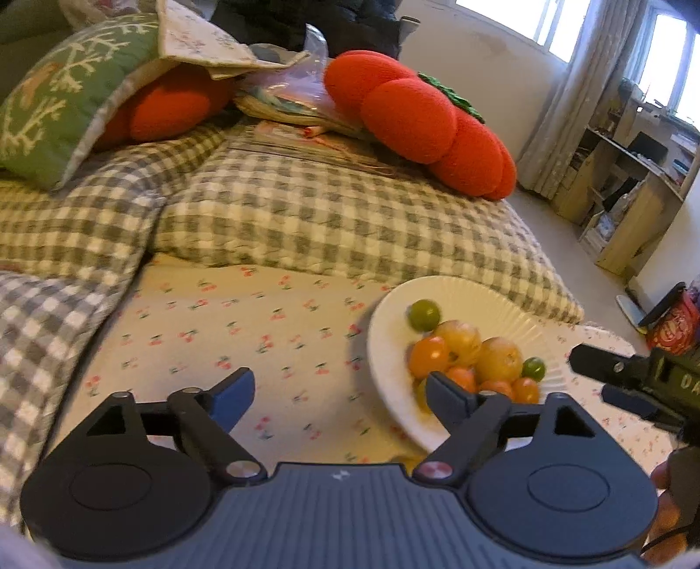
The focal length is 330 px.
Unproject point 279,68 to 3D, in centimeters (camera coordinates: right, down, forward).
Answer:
(-9.8, -37.1, 42.1)

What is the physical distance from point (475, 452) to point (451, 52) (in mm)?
2357

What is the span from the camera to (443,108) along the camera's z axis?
370 mm

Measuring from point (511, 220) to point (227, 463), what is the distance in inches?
20.05

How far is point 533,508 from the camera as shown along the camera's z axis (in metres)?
0.04

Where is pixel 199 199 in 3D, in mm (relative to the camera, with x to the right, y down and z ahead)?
(-150, -107, 315)

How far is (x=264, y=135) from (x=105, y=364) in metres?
0.35

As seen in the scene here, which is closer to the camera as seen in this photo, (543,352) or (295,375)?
(295,375)

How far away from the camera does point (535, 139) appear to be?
1.78m

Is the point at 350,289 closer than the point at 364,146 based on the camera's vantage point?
Yes

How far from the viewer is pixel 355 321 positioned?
32.4cm

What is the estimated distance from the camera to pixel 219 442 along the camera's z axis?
0.07 metres

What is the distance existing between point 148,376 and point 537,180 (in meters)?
2.46

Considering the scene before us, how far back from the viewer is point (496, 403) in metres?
0.09

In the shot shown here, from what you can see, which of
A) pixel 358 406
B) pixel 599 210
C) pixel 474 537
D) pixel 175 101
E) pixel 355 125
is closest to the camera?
pixel 474 537

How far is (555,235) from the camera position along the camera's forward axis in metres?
1.64

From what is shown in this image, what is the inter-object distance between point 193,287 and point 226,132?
0.36m

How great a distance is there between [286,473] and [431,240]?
1.120 ft

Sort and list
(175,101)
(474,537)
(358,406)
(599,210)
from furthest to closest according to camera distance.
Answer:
(599,210) → (175,101) → (358,406) → (474,537)

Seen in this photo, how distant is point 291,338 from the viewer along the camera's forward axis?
296 mm

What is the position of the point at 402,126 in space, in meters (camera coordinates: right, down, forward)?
(0.079, -0.222, 0.370)

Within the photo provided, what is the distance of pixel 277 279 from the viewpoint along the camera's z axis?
13.35 inches
